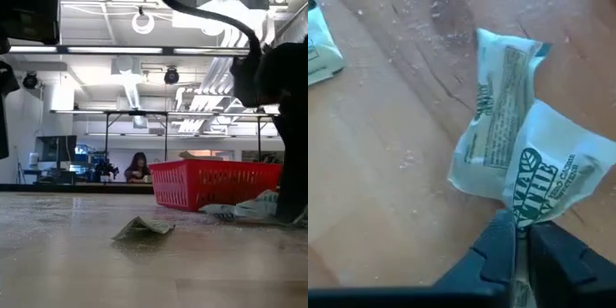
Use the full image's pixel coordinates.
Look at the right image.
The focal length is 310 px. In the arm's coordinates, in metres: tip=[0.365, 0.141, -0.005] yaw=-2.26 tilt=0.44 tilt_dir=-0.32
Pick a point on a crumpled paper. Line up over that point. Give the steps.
Crumpled paper: pixel (517, 154)
Where the gripper would land: (524, 218)
Offset right in the image ≈ -0.001 m
Offset up in the image ≈ 0.024 m
Image right, in the arm's axes = (cos(yaw), sin(yaw)) = (cos(-2.26), sin(-2.26)) = (-0.636, -0.772)
Image up, in the arm's axes = (-sin(yaw), cos(yaw)) = (0.772, -0.636)
Move = offset right × image right + offset up × image up = -0.001 × (-0.636, -0.772) + 0.024 × (0.772, -0.636) = (0.019, -0.014) m
New position = tip + move = (0.365, 0.141) + (0.019, -0.014) = (0.384, 0.127) m
Length of the move = √(0.019² + (-0.014)²) = 0.024 m
Lined up already (within 0.02 m)? 0.024 ≥ 0.02, so no
